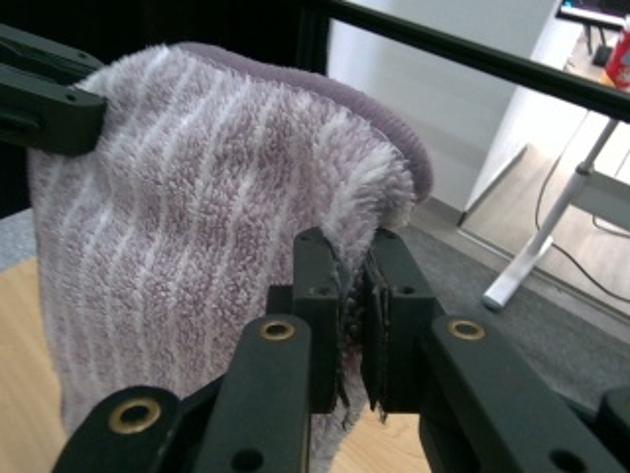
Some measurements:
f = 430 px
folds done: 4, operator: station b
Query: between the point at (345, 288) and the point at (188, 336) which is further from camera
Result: The point at (188, 336)
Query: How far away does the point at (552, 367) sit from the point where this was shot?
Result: 1269 millimeters
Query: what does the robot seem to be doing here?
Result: handling or folding a towel
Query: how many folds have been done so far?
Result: 4 folds
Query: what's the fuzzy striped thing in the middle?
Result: a towel
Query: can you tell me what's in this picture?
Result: a black gripper is pinching a fluffy light purple striped towel over a wooden surface, with another black gripper at the left and a grey floor and a metal table leg in the background.
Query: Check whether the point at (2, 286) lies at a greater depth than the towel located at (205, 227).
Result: Yes
